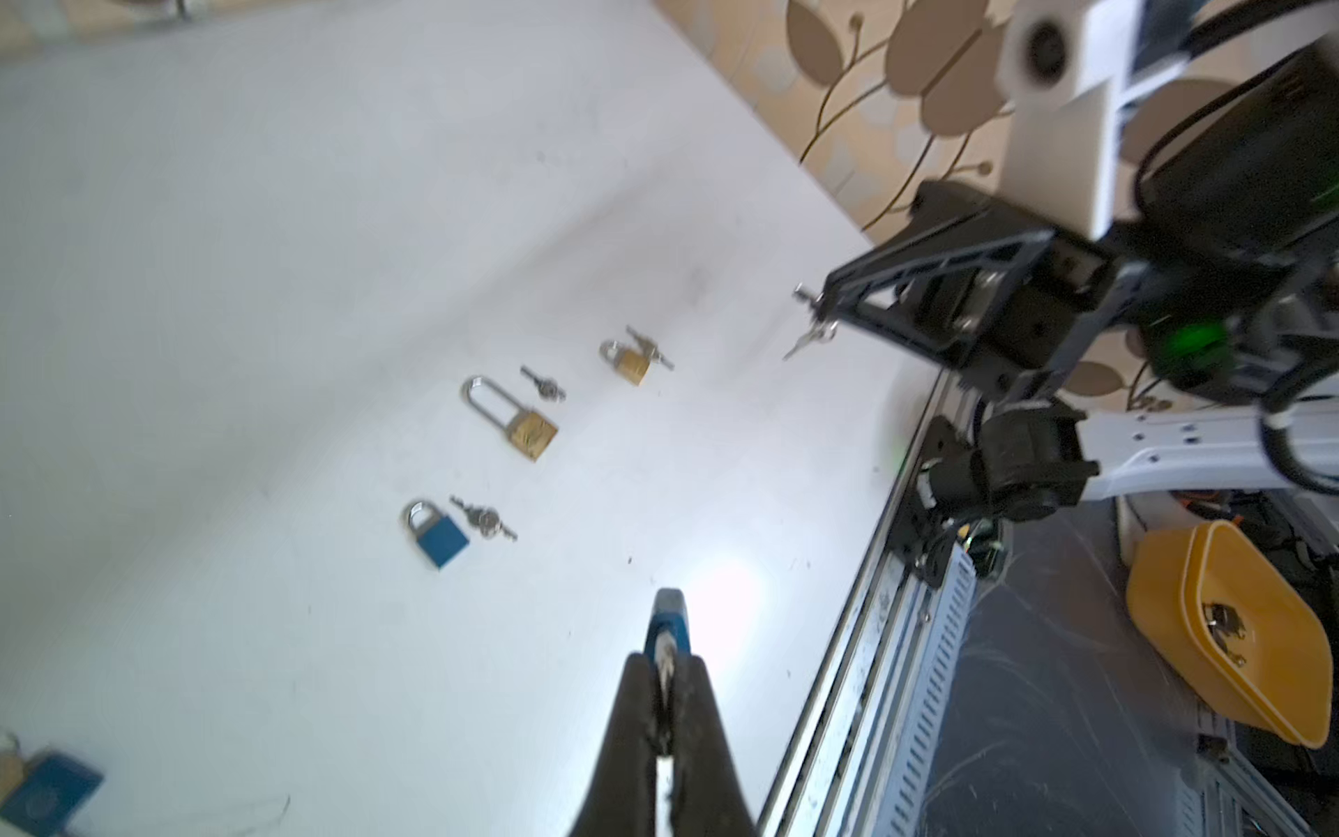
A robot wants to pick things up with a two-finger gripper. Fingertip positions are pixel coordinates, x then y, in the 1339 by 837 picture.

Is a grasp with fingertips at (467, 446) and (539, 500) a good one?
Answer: No

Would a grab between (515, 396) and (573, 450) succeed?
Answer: Yes

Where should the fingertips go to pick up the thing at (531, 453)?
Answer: [[506, 414], [557, 458]]

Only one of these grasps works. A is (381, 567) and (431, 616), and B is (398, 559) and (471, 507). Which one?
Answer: B

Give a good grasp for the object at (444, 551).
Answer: [[422, 513], [467, 571]]

